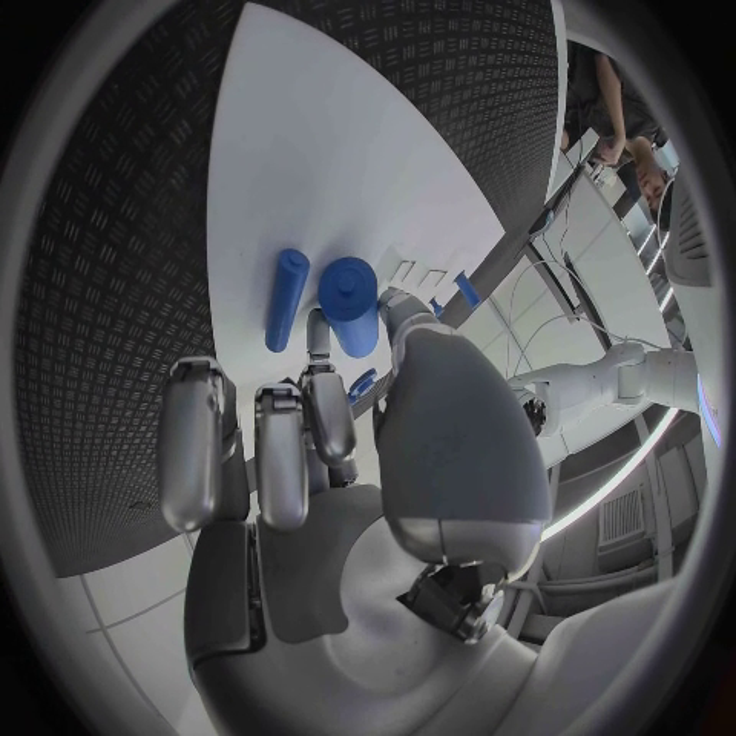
| depth at the spot at (246, 264) (centimeters) | 7.6 |
| nearest to cam (the spot at (256, 224)|the spot at (325, 253)) | spot at (256, 224) |
| further back: the spot at (264, 313) or the spot at (302, 267) | spot at (264, 313) |
| depth of the spot at (299, 203) (centimeters) | 7.1 |
| d(the spot at (299, 203), the spot at (264, 313)) (centimeters) | 5.3 |
| the spot at (227, 295) z distance from camera (centimeters) | 7.9 |
